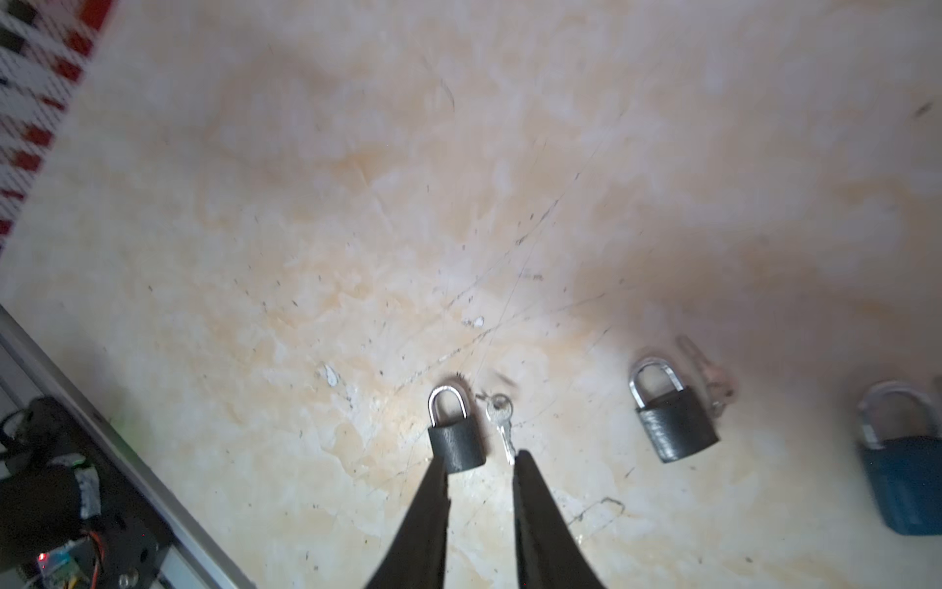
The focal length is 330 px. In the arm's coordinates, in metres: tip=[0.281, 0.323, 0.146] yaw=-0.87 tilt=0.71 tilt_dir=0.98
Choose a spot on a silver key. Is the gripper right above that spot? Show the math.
Silver key: at (498, 403)
Spot straight below the gripper: (517, 414)
Error right in the image ≈ -0.012 m
Error up in the image ≈ 0.006 m
Image right, in the arm's axes = (cos(yaw), sin(yaw)) = (cos(-0.87), sin(-0.87)) = (0.645, -0.764)
Image up, in the arm's axes = (-sin(yaw), cos(yaw)) = (0.764, 0.645)
Move = error right * image right + error up * image up = -0.012 * (0.645, -0.764) + 0.006 * (0.764, 0.645) = (-0.003, 0.013) m
Goal = tip + move = (0.281, 0.323) + (-0.003, 0.013) = (0.278, 0.336) m
Length of the move = sqrt((-0.003)^2 + 0.013^2) = 0.013 m
Lined up (within 0.02 m)? 0.013 < 0.02, so yes
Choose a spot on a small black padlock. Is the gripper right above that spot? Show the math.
Small black padlock: at (456, 440)
Spot straight below the gripper: (517, 414)
Error right in the image ≈ -0.038 m
Error up in the image ≈ -0.014 m
Image right, in the arm's axes = (cos(yaw), sin(yaw)) = (cos(-0.87), sin(-0.87)) = (0.645, -0.764)
Image up, in the arm's axes = (-sin(yaw), cos(yaw)) = (0.764, 0.645)
Move = error right * image right + error up * image up = -0.038 * (0.645, -0.764) + (-0.014) * (0.764, 0.645) = (-0.035, 0.020) m
Goal = tip + move = (0.281, 0.323) + (-0.035, 0.020) = (0.246, 0.343) m
Length of the move = sqrt((-0.035)^2 + 0.020^2) = 0.040 m
Lined up (within 0.02 m)? 0.040 >= 0.02, so no
